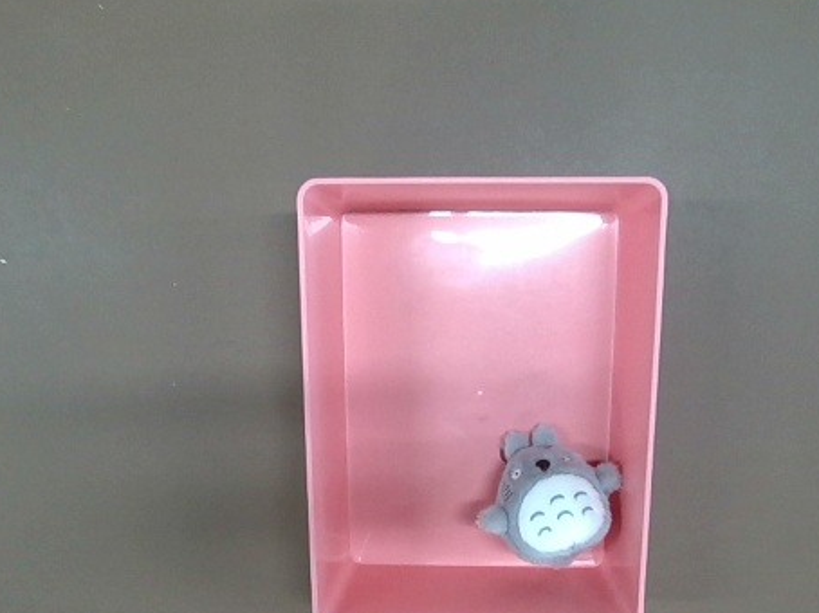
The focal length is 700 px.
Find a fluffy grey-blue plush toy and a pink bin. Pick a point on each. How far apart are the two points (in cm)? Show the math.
Fluffy grey-blue plush toy: at (552, 509), depth ≈ 51.9 cm
Pink bin: at (475, 309), depth ≈ 56.1 cm
Difference in the image plane ≈ 16.5 cm
Depth difference = 56.1 − 51.9 = 4.2 cm
Distance = √(difference in the image plane² + depth difference²) = √(16.5² + 4.2²) = 17.0 cm
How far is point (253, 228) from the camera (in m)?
0.55
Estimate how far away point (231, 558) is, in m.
0.61
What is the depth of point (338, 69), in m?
0.53
